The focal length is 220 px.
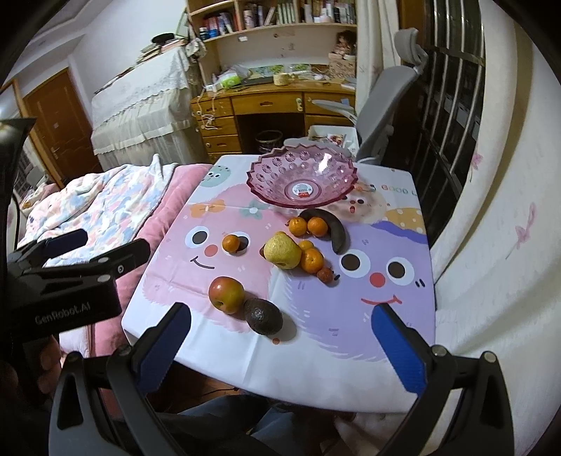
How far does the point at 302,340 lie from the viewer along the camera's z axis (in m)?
0.35

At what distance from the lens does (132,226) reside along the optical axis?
75.7 cm

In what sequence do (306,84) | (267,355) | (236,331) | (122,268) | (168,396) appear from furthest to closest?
(306,84), (168,396), (236,331), (267,355), (122,268)

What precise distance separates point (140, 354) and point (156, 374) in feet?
0.05

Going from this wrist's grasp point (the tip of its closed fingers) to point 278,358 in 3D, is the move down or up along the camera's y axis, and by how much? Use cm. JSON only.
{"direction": "down", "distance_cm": 16.4}

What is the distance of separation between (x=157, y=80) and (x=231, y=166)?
1.41 meters

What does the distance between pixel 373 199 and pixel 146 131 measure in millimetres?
1837

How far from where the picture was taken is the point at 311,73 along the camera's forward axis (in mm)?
1229

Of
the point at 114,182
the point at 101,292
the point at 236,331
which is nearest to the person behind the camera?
the point at 101,292

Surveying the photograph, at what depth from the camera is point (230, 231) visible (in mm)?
513

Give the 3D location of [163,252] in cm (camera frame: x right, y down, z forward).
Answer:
(-30.7, 2.7, 50.0)

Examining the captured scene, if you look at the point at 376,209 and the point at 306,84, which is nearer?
the point at 376,209

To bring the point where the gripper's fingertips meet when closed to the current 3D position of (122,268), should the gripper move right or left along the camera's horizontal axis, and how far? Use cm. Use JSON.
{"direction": "left", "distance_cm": 10.0}

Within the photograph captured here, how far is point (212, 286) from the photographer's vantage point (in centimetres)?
36.7

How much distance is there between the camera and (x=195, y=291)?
42.4 centimetres

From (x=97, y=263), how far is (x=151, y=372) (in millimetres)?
68

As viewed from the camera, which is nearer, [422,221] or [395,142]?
[422,221]

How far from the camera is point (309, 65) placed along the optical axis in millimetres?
1287

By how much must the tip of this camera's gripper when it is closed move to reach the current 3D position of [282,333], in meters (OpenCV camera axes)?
(0.002, 0.126, 0.229)

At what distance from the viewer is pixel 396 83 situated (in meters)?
0.50

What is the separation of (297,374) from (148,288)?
15.15 inches

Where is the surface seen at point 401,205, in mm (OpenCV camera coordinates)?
(321, -96, 504)

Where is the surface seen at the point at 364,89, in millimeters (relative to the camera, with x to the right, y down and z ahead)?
(430, -784, 844)

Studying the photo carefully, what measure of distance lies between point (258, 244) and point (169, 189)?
2.217ft

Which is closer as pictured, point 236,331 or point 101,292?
point 101,292

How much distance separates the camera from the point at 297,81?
1180 millimetres

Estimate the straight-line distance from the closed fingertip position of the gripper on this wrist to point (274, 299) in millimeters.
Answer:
280
